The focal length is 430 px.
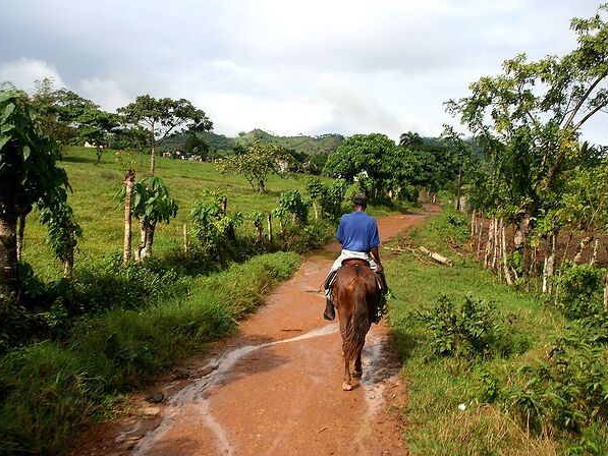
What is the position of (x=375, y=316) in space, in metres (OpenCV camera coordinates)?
(0.99, 1.22, 5.91)

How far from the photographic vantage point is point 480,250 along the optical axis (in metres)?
16.7

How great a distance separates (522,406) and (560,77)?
35.1 ft

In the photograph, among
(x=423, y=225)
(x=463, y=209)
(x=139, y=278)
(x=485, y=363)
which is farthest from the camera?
(x=463, y=209)

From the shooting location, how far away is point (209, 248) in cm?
1133

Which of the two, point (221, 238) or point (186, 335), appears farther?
point (221, 238)

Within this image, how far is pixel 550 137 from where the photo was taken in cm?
1129

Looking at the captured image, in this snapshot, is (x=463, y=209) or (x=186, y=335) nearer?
(x=186, y=335)

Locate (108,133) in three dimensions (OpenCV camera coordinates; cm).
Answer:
(-2010, -969, 4412)

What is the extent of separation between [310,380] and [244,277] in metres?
4.71

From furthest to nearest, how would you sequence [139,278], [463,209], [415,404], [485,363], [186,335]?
[463,209] → [139,278] → [186,335] → [485,363] → [415,404]

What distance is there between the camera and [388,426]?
15.0 feet

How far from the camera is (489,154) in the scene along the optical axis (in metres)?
12.6

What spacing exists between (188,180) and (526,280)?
97.8 feet

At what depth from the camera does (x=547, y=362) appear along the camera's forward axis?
4.99 m

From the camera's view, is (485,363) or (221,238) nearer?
(485,363)

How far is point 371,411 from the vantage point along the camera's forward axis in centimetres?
489

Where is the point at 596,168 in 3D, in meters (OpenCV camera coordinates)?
(6.92, -1.41, 9.99)

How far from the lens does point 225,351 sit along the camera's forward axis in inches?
268

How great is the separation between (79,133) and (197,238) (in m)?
37.5

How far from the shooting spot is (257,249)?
1369 centimetres

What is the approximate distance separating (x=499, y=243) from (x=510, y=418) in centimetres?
1100

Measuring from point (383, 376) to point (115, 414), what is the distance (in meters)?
3.36
